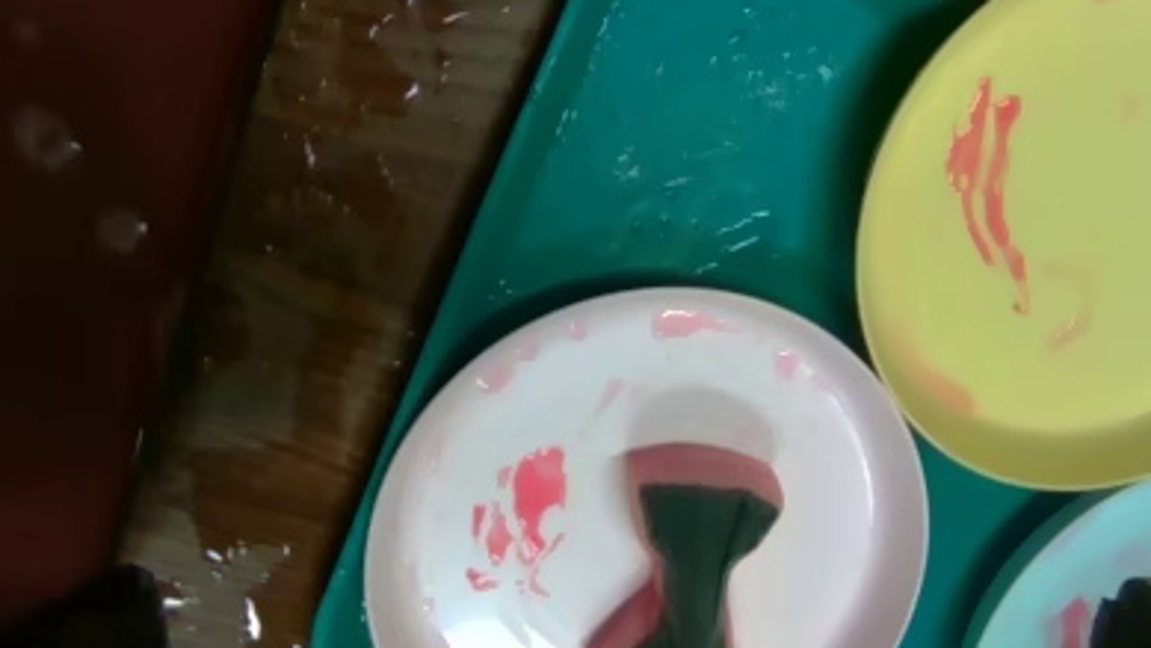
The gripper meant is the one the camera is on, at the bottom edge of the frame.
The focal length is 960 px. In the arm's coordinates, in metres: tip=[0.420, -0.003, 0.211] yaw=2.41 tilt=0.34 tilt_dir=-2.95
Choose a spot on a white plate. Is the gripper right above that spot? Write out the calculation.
White plate: pixel (640, 368)
Going straight down, the gripper lands at: (491, 262)
Offset right in the picture ≈ 0.047 m
Offset up in the picture ≈ -0.034 m
Picture right, in the arm's axes = (cos(yaw), sin(yaw)) = (cos(2.41), sin(2.41)) = (-0.744, 0.668)
Picture up, in the arm's axes = (-sin(yaw), cos(yaw)) = (-0.668, -0.744)
Move = offset right · picture right + offset up · picture up = 0.047 · (-0.744, 0.668) + (-0.034) · (-0.668, -0.744) = (-0.012, 0.057) m
New position = tip + move = (0.420, -0.003) + (-0.012, 0.057) = (0.408, 0.054) m
Distance to move = √((-0.012)² + 0.057²) = 0.058 m
Lined up (within 0.02 m)? 0.058 ≥ 0.02, so no
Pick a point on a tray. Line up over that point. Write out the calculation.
Tray: pixel (753, 28)
Going straight down, the gripper lands at: (491, 262)
Offset right in the picture ≈ 0.082 m
Offset up in the picture ≈ 0.073 m
Picture right, in the arm's axes = (cos(yaw), sin(yaw)) = (cos(2.41), sin(2.41)) = (-0.744, 0.668)
Picture up, in the arm's axes = (-sin(yaw), cos(yaw)) = (-0.668, -0.744)
Move = offset right · picture right + offset up · picture up = 0.082 · (-0.744, 0.668) + 0.073 · (-0.668, -0.744) = (-0.110, 0.000) m
New position = tip + move = (0.420, -0.003) + (-0.110, 0.000) = (0.310, -0.003) m
Distance to move = √((-0.110)² + 0.000²) = 0.110 m
Lined up to begin with (within 0.02 m)? 0.110 ≥ 0.02, so no
